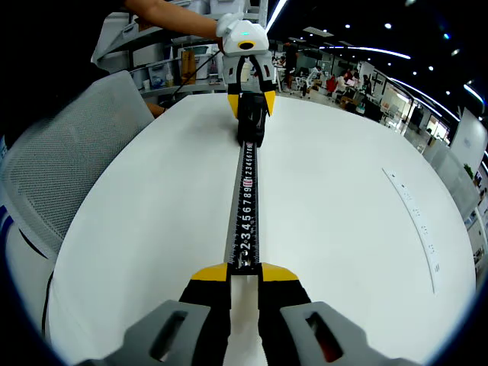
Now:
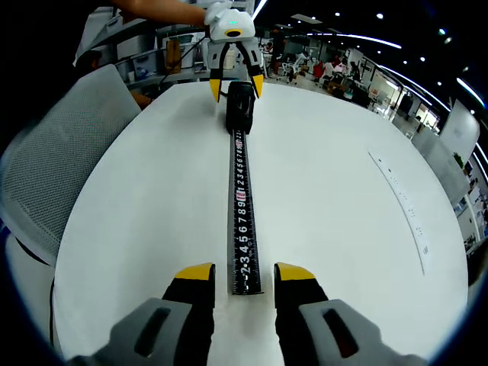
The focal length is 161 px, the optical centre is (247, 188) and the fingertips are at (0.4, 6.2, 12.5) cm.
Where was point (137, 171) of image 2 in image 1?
[147, 177]
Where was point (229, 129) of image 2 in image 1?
[240, 140]
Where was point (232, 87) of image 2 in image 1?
[244, 98]
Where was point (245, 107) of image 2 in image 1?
[256, 119]
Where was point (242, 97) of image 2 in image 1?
[254, 109]
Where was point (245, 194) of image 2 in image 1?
[252, 206]
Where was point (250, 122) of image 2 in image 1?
[261, 134]
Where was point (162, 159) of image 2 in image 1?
[173, 168]
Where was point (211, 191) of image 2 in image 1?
[220, 201]
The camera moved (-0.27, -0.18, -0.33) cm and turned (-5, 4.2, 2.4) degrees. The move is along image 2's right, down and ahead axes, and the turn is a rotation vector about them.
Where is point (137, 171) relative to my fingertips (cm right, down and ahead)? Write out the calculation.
In image 1: (147, 177)
Lens distortion: too large to triangulate
Depth by eye ≈ 19.9 cm
Right of the camera ≈ -16.3 cm
Down from the camera ≈ -2.6 cm
From the fingertips = (right, down, depth) - fingertips = (-16.3, -2.6, 19.9) - (0.4, 6.2, 12.5) = (-16.7, -8.8, 7.4) cm
If I closed now, would that point be between the fingertips? no
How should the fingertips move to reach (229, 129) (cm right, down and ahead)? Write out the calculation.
In image 1: (240, 140)
Lens distortion: small
With the camera's turn undone = (240, 140) rotated by (5, -4.2, -2.4) degrees = (225, 124)
Disparity in y = 124 - 129 = -5 px, too small to triangulate
Depth by eye ≈ 26.9 cm
Right of the camera ≈ -3.2 cm
Down from the camera ≈ -10.4 cm
From the fingertips = (right, down, depth) - fingertips = (-3.2, -10.4, 26.9) - (0.4, 6.2, 12.5) = (-3.6, -16.6, 14.4) cm
If I closed now, would that point be between the fingertips? no
